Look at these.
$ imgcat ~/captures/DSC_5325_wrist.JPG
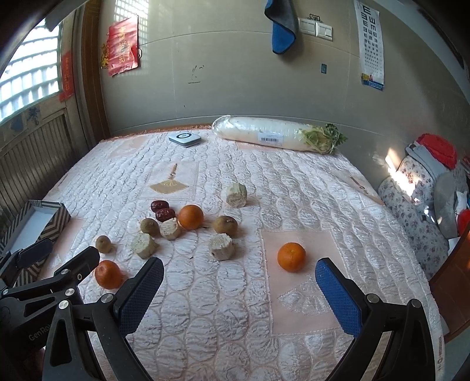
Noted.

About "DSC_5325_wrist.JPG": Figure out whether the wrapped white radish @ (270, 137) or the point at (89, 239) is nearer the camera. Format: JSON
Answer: {"value": "point at (89, 239)"}
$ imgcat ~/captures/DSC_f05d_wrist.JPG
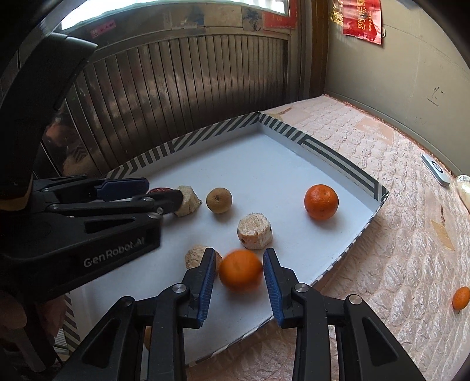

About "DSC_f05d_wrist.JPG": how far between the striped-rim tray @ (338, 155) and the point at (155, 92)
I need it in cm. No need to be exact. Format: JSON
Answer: {"value_cm": 35}
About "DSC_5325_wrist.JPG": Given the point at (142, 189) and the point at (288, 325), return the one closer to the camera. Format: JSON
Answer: {"value": "point at (288, 325)"}
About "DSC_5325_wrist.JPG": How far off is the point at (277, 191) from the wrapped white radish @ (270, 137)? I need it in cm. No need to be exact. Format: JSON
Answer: {"value_cm": 17}
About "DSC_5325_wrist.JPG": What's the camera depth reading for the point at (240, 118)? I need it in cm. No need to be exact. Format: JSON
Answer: {"value_cm": 42}
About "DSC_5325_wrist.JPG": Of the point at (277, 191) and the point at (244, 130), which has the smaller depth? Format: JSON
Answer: {"value": "point at (277, 191)"}
